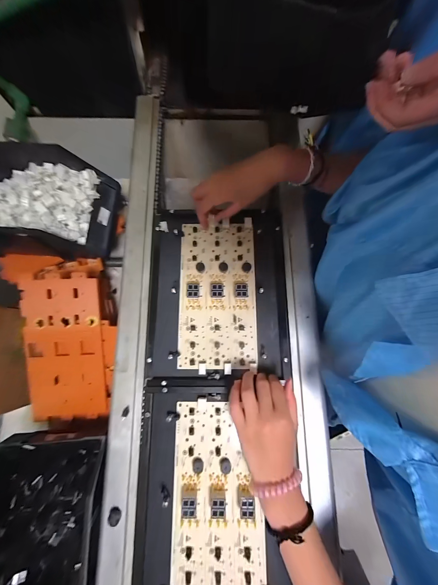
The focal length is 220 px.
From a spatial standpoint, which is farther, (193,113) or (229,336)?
(193,113)

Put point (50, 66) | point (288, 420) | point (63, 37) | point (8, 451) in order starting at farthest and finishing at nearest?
point (50, 66) → point (63, 37) → point (8, 451) → point (288, 420)

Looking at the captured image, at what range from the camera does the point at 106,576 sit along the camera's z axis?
0.282m

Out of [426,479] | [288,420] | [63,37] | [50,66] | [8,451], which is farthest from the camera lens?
[50,66]

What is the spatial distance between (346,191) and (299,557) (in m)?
0.478

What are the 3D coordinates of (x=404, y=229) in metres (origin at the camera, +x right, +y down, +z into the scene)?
(0.197, -0.067, 0.230)

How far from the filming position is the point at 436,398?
0.616 ft

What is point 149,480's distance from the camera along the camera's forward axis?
12.62 inches

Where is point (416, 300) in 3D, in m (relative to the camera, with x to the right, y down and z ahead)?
(0.169, 0.007, 0.185)

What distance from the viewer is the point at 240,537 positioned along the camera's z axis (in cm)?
30.9

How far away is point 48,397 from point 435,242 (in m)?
0.544

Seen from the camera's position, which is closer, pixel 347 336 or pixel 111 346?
pixel 347 336

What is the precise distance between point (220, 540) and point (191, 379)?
0.222m

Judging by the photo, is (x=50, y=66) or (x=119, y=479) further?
(x=50, y=66)

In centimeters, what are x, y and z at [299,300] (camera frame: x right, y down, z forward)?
(13.7, 1.3, 36.9)

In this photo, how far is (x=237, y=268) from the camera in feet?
1.280

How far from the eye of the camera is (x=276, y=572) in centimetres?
30.3

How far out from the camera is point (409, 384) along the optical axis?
0.210 metres

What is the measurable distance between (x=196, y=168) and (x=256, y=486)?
0.753 metres

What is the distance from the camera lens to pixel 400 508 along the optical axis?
0.885 feet

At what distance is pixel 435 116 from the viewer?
7.78 inches

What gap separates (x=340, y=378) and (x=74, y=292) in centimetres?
41.8

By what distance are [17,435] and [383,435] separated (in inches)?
19.24
